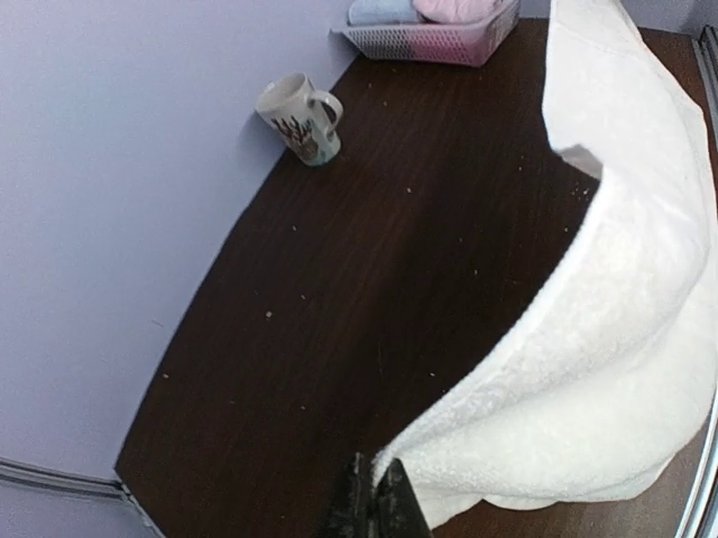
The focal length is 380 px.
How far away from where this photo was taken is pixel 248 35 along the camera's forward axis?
0.52 m

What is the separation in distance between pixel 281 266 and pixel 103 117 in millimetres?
331

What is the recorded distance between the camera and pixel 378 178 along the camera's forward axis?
530 mm

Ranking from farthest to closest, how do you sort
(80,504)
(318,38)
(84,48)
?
(318,38)
(80,504)
(84,48)

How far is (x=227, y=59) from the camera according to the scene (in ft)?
1.66

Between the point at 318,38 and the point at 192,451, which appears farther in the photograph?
the point at 318,38

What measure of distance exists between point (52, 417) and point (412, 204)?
0.61m

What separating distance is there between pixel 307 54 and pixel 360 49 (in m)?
0.12

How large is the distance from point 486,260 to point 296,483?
0.32 meters

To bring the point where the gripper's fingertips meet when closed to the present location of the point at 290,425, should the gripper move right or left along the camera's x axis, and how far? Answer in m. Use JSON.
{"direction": "left", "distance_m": 0.092}

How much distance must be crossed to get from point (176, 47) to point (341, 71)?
382mm

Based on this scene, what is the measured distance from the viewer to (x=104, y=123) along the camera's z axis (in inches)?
15.21

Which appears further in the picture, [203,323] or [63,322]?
[203,323]

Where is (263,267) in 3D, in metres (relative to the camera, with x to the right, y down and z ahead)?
(-0.155, -0.019, 0.539)

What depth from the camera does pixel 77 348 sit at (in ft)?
1.39

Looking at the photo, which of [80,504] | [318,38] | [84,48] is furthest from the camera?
[318,38]

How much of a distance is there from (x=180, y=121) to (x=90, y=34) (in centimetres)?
19.4

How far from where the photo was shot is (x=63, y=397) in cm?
40.8

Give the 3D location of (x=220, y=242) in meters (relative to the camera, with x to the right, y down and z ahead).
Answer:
(-0.251, -0.064, 0.603)

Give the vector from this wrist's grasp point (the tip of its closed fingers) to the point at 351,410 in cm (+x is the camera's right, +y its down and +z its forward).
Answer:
(-2.0, 8.6, 29.3)

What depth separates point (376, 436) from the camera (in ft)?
1.19

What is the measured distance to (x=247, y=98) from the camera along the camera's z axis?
1.846ft

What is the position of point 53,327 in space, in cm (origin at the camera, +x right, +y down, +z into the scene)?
(-42.9, 6.4, 38.7)

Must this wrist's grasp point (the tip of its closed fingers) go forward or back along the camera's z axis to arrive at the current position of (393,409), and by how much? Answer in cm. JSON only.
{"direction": "forward", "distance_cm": 27.7}

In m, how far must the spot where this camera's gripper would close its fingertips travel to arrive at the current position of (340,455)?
0.30

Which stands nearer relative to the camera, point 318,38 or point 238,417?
point 238,417

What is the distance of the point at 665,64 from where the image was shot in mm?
427
